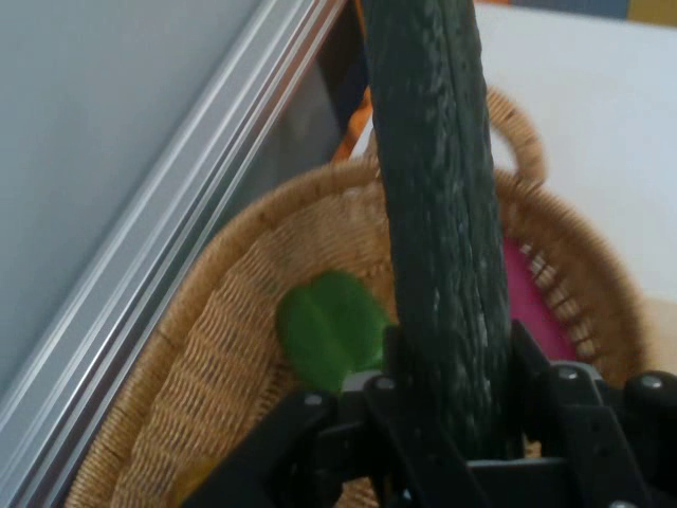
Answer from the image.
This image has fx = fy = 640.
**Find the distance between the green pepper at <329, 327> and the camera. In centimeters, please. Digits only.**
39.2

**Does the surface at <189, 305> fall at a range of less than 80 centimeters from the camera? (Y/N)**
Y

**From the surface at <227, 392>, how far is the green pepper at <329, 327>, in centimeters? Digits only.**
7.5

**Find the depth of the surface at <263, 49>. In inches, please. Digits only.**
23.5

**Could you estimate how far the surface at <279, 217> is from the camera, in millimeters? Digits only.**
404

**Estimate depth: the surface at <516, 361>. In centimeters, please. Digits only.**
15.3

